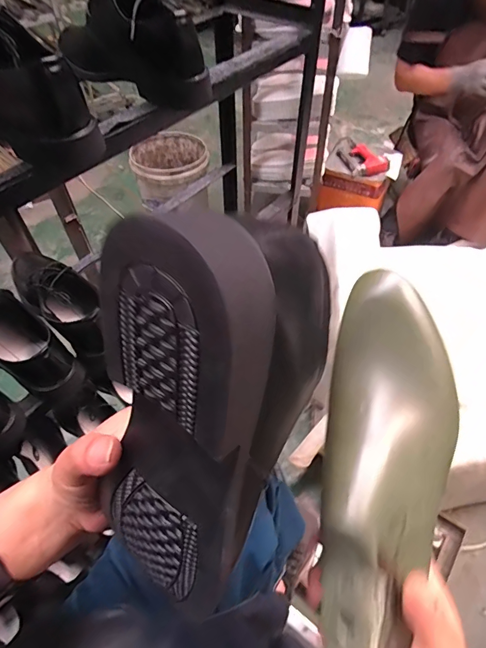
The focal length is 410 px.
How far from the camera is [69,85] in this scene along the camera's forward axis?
0.377m

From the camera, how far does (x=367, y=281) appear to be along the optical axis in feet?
1.018

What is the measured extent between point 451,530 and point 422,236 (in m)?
1.207

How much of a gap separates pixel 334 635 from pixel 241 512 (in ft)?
0.404

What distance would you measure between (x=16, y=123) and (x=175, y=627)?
1.708 feet

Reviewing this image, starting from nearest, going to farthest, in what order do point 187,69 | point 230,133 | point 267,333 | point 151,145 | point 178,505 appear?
point 267,333
point 178,505
point 187,69
point 230,133
point 151,145

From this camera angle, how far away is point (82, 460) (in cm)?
22.4

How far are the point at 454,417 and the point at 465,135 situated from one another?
5.366 feet

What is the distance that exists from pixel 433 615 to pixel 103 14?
2.116 ft

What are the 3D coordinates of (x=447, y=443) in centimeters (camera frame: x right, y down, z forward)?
(14.3, 8.3, 28.6)

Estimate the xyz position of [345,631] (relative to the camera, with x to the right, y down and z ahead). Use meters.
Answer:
(0.062, 0.187, 0.249)

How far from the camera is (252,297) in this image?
14.0cm

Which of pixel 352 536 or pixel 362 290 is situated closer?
pixel 352 536

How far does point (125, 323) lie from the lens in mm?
171

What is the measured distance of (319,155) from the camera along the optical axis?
53.35 inches

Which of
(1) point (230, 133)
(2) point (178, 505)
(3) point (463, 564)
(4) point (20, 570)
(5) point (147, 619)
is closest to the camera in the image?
(2) point (178, 505)

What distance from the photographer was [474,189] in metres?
1.499

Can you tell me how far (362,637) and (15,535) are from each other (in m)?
0.242

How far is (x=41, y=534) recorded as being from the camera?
0.964 feet

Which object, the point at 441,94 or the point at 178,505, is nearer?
the point at 178,505

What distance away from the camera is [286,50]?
0.613 metres

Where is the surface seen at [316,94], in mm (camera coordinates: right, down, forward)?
(218, -679, 1211)

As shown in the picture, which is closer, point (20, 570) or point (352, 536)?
point (352, 536)
